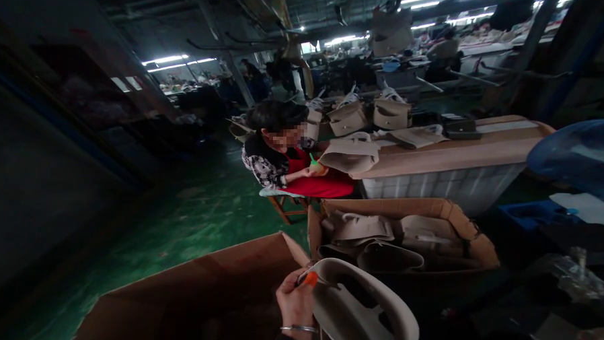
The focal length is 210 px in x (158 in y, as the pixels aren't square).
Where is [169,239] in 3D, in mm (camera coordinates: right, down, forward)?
(-980, 689, 1561)

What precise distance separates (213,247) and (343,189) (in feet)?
3.603

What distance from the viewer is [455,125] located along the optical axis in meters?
1.206

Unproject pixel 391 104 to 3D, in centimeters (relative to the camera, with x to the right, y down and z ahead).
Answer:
(56.8, -53.8, 137.0)

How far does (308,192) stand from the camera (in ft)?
3.441

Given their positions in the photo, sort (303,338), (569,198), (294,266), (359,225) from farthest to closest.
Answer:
(569,198) > (359,225) > (294,266) > (303,338)

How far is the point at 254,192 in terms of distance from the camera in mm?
1897

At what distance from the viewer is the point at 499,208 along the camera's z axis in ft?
3.594

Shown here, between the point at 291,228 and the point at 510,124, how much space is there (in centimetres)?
146.2

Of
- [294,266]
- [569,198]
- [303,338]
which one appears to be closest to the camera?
[303,338]

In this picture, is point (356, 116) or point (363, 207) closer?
point (363, 207)

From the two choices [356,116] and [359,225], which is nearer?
[359,225]

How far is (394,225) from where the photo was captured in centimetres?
99.8

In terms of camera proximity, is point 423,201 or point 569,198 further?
point 569,198

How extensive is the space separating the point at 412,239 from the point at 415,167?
41.8cm

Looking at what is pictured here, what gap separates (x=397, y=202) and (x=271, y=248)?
2.229 ft

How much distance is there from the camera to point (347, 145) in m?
0.941

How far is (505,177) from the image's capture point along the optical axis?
932 millimetres

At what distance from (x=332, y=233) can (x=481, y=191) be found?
818 mm

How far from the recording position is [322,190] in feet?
3.461

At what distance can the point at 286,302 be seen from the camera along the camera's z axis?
1.094 ft

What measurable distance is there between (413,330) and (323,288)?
205mm

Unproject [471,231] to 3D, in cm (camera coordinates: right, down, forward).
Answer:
(66.9, 31.6, 74.5)
